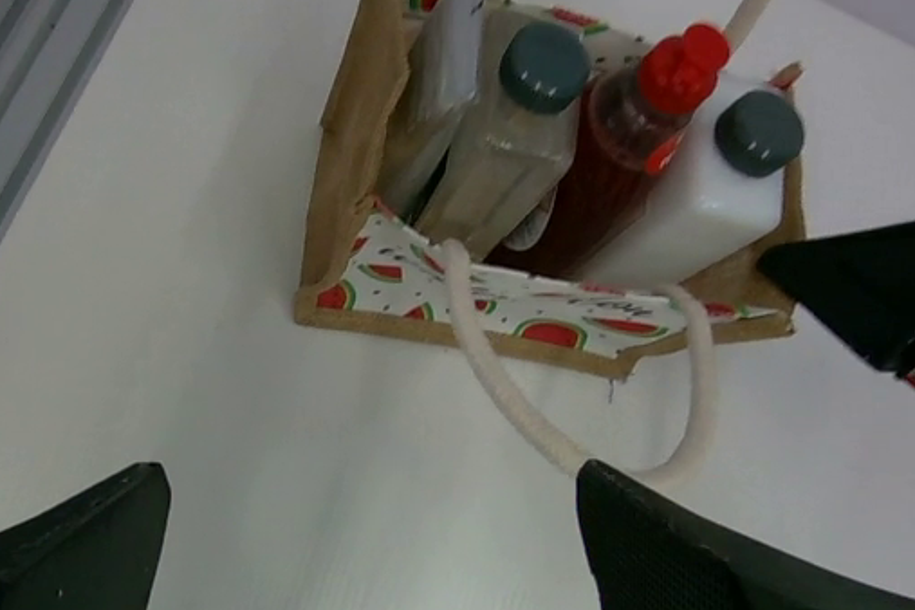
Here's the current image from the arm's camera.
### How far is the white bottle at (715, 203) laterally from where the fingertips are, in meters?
right: 0.152

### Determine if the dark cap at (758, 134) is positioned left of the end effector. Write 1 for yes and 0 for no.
0

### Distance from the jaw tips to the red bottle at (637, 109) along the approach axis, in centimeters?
19.4

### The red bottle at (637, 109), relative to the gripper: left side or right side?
right

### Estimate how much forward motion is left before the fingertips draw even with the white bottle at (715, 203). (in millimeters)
179

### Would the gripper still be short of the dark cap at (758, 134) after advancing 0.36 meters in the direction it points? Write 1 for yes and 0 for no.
0

